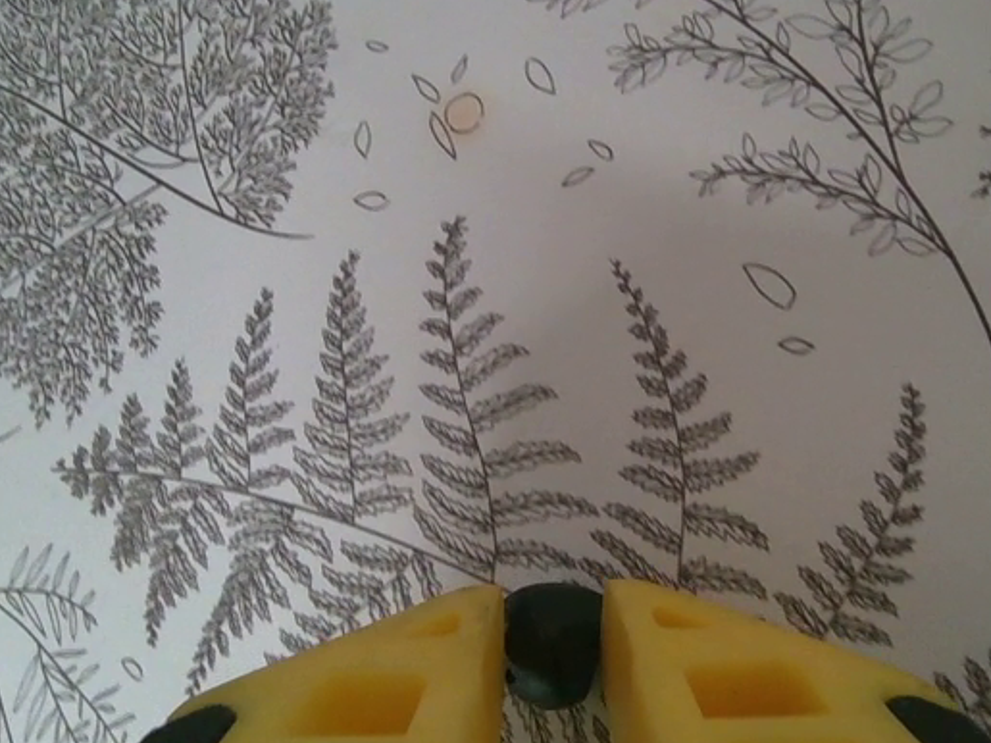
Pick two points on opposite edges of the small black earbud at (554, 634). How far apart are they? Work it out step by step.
Real span ≈ 1.6 cm
Edge pixels: (554, 584), (554, 709)
Span in pixels = 709 − 584 = 125 px
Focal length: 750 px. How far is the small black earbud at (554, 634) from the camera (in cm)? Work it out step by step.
Distance from the camera = focal length × real span / span in pixels = 750 × 1.6 / 125 = 9.6 cm
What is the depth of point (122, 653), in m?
0.126
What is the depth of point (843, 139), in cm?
10.6
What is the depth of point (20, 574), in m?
0.138
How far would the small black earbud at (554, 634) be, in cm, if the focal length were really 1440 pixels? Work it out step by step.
Distance from the camera = focal length × real span / span in pixels = 1440 × 1.6 / 125 = 18.4 cm
